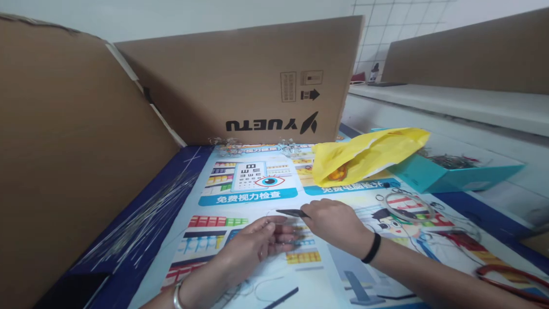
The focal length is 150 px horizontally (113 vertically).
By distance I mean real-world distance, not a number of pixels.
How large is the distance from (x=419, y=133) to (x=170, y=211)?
2.105 ft

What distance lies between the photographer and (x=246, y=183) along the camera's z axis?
44.1cm

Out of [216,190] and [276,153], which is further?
[276,153]

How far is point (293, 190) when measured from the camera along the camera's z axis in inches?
15.91

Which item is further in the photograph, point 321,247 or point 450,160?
point 450,160

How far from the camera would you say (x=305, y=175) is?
452 mm

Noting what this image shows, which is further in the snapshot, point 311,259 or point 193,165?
point 193,165

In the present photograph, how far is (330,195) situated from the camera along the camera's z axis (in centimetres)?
38.0

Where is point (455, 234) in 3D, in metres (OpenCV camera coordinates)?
(0.328, 0.193, 0.273)

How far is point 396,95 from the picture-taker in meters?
0.582

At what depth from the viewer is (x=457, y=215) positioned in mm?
305

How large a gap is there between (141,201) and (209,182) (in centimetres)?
17.6

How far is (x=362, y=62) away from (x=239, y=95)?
94.0cm

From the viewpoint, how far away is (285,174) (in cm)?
46.3

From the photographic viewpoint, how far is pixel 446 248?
253 millimetres

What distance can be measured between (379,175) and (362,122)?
1.745 ft

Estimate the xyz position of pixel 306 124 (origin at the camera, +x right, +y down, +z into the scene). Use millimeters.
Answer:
(119, -148, 583)

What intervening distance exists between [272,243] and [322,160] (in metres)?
0.314

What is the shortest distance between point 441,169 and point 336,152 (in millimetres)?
229

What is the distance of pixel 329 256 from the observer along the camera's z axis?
25.3cm

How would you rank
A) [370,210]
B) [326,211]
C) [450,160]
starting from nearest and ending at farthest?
[326,211]
[370,210]
[450,160]

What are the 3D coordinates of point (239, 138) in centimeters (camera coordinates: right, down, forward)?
(-15.2, -9.0, 66.4)

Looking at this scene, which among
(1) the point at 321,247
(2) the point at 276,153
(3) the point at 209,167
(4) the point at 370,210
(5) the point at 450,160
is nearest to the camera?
(1) the point at 321,247
